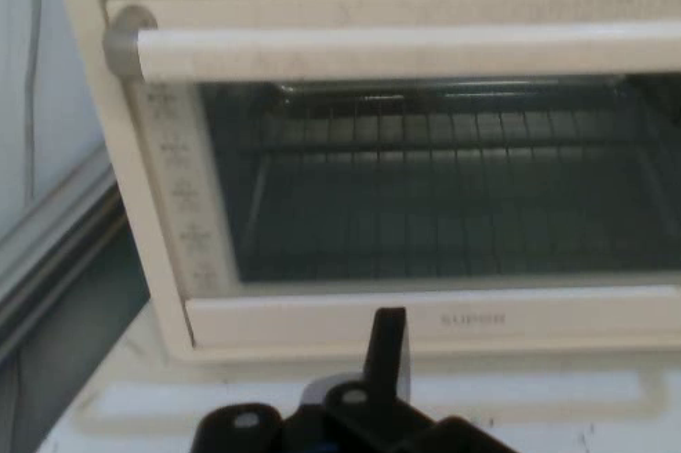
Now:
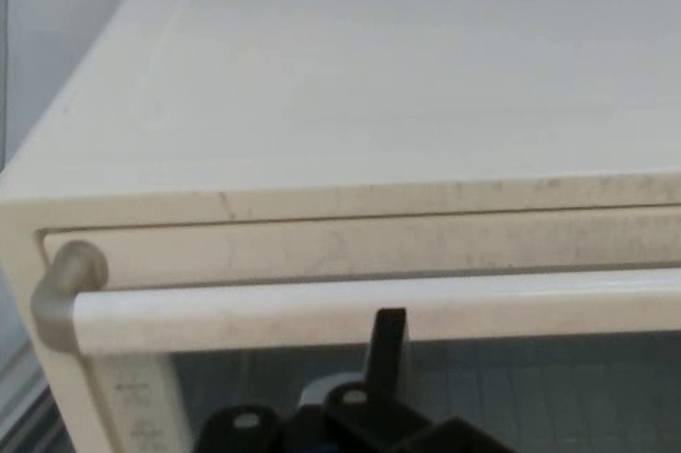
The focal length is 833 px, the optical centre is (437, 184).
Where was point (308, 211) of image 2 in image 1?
out of view
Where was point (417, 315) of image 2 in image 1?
[408, 59]
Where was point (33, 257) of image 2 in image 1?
[97, 20]
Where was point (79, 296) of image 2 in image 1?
[141, 31]
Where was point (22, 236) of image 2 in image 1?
[90, 1]
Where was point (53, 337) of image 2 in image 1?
[121, 65]
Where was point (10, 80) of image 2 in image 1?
out of view
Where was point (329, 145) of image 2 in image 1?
out of view
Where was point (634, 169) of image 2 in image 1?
out of view
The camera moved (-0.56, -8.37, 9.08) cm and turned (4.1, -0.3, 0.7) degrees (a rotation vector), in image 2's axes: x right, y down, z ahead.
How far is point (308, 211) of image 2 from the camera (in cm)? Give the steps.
Same point in image 1: out of view, so can't triangulate
Depth ≈ 34.9 cm
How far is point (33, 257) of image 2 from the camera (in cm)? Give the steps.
Same point in image 1: (97, 20)
Lens distortion: small
Corrected for the turn = (97, 20) rotated by (-4.1, 0.3, -0.7) degrees = (104, 86)
Shift in y = 86 - 257 = -171 px
Pixels from centre = 86 - 184 = -98 px
Depth = (focal length * move down - pixels from centre * move ahead) / shift = (833 * (-8.37) - (-98) * 9.08) / (-171) = (-6972.21 - (-889.84)) / (-171) = -6082.37 / (-171) = 35.6 cm
